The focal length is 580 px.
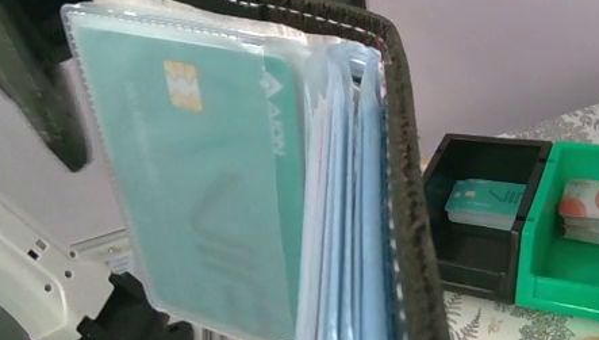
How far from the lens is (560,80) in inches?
30.48

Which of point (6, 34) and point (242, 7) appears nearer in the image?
point (242, 7)

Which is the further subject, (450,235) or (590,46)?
(590,46)

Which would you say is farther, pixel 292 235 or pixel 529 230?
pixel 529 230

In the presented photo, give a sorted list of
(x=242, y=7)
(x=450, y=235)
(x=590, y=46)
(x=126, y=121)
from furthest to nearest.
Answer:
1. (x=590, y=46)
2. (x=450, y=235)
3. (x=126, y=121)
4. (x=242, y=7)

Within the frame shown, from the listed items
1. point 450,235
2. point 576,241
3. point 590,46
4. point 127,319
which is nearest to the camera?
point 127,319

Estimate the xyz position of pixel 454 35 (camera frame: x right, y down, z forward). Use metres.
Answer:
(0.199, -0.170, 0.722)

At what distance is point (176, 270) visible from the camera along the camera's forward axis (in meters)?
0.146

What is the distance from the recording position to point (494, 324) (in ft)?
1.733

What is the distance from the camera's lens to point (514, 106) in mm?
789

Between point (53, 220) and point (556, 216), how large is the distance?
63.1 centimetres

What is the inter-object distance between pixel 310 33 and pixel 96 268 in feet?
1.383

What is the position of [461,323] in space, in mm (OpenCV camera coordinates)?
(155, 145, 541)

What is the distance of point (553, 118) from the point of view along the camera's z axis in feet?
2.465

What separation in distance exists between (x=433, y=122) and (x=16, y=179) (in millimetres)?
545

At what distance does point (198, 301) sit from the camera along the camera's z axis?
0.149 meters

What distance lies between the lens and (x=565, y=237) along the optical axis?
57.4cm

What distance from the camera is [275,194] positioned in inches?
4.67

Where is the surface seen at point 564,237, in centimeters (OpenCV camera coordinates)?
(27.3, 7.0, 57.7)

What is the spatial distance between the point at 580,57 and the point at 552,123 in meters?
0.104

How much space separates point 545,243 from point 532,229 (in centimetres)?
5.7

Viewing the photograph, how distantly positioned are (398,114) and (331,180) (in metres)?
0.013

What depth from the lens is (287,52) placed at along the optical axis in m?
0.102
